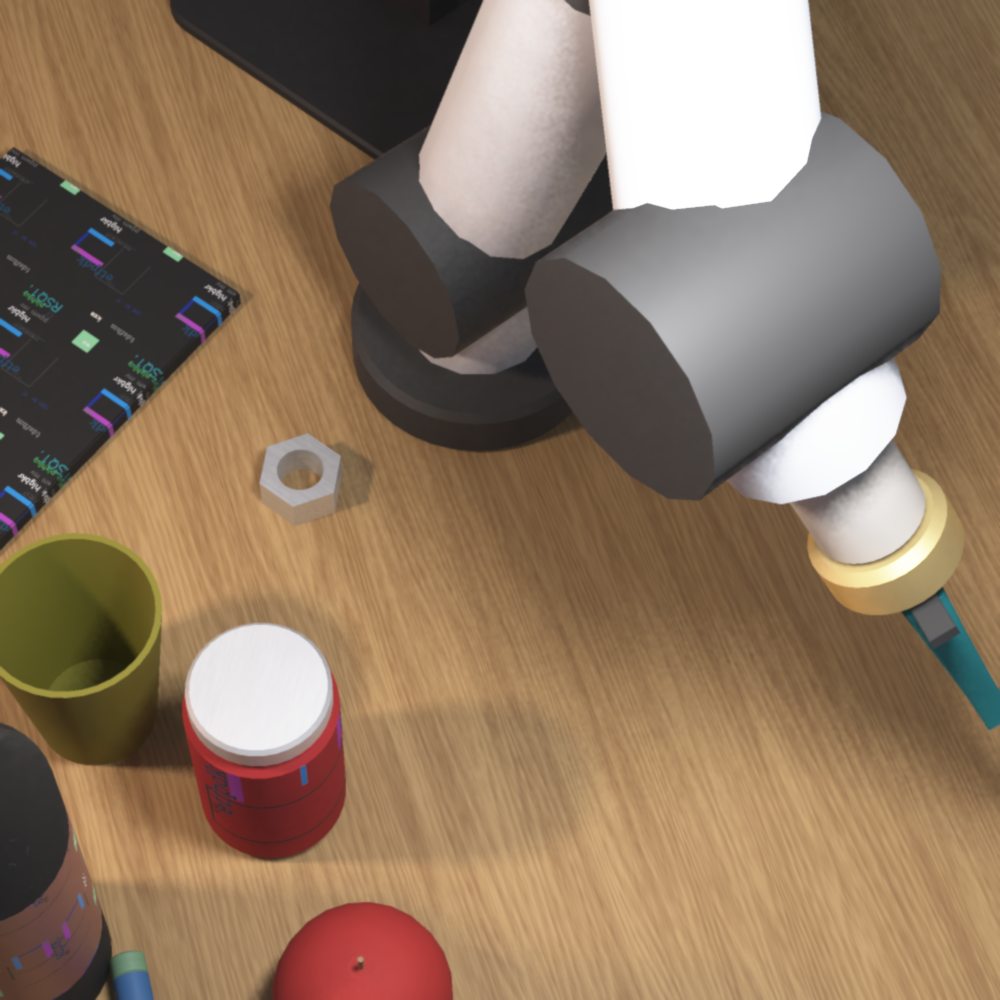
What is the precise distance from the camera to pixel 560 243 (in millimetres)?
1117

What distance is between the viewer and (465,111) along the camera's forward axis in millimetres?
1002

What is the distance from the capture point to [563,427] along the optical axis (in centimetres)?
122.7

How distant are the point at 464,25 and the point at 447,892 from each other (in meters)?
0.530

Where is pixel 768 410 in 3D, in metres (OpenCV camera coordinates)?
(0.092, -0.031, 0.789)

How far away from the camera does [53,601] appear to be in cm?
109.9

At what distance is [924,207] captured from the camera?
130.7 centimetres

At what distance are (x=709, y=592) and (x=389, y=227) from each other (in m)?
0.253

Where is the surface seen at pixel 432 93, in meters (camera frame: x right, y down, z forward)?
(-0.039, -0.234, 1.325)

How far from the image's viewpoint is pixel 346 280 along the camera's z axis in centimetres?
127.0

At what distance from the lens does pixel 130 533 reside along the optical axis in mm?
1188

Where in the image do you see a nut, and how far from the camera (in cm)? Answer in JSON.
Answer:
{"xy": [301, 459], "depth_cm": 120.0}

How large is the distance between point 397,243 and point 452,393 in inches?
4.62

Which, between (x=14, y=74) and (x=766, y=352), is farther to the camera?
(x=14, y=74)

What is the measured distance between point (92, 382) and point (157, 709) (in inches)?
7.54

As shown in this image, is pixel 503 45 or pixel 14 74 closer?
pixel 503 45

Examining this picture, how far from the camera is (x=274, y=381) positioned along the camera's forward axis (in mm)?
1236

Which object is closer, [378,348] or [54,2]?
[378,348]
